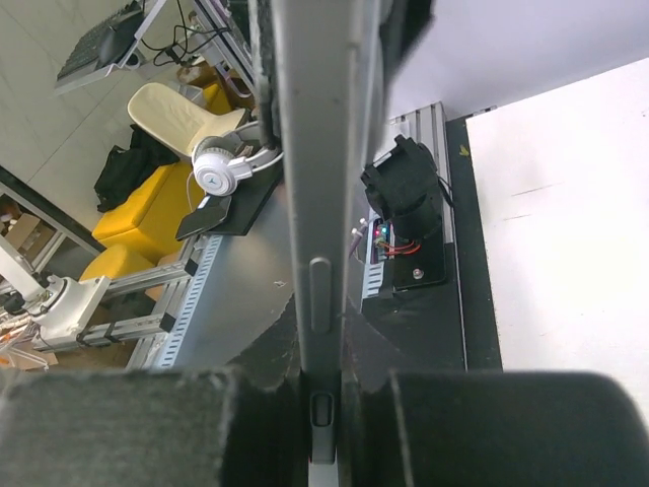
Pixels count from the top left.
Operator: Am I right that the point at column 153, row 221 is closer to the camera than the point at column 221, row 269, or not? Answer yes or no.
Robot: No
Operator: Check the photo: how much farther is the point at column 594, row 109 than the point at column 328, row 385, in meters?
Robot: 0.474 metres
Operator: Which of the two, the point at column 458, row 305 or the point at column 215, row 338, is further from the camera?
Robot: The point at column 215, row 338
Operator: How far does the point at column 547, row 223 lie from the point of view of this shot, in meters?
Robot: 0.478 metres
